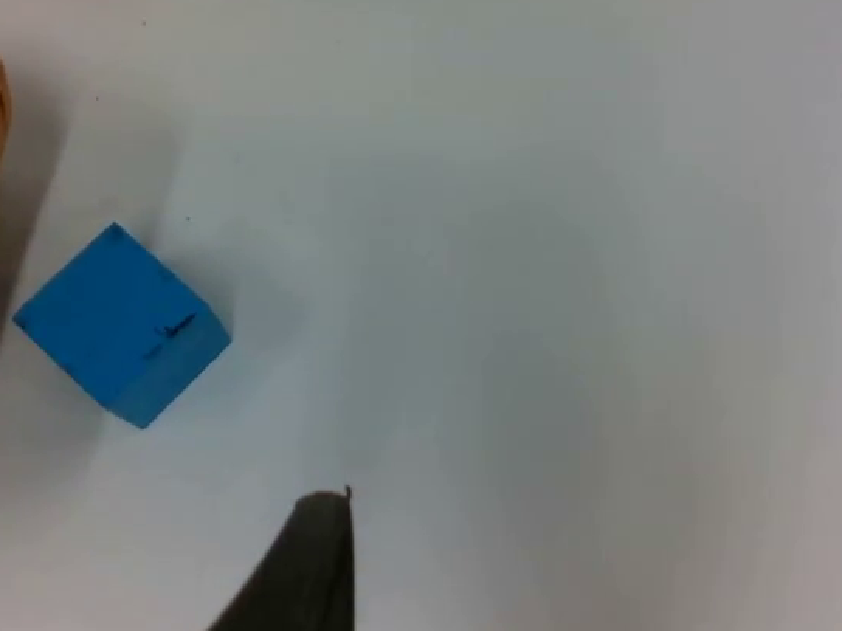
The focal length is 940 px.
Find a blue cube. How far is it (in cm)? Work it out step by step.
Location: (124, 321)
Opposite edges: (65, 267), (185, 388)
Size in the image = √((185 − 65)² + (388 − 267)²) = 170 px
Actual size ≈ 6.4 cm
Depth = focal length × actual size ÷ size in the image = 940 × 6.4 ÷ 170 = 35.4 cm
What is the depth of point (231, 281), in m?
0.384
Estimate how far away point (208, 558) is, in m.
0.350
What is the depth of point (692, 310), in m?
0.375
